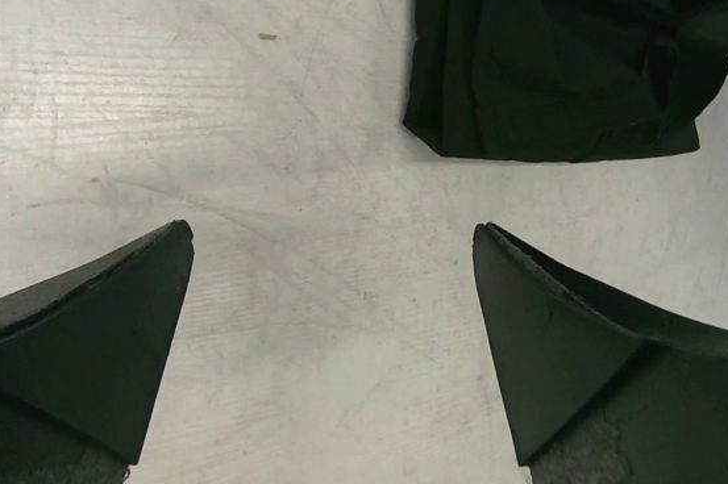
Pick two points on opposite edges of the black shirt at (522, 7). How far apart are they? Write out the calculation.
Real span ~ 18.7 cm
Edges: (414, 7), (694, 7)
Span in pixels = 694 - 414 = 280 px
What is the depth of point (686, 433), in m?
0.058
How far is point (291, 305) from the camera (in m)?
0.314
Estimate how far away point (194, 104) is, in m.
0.286
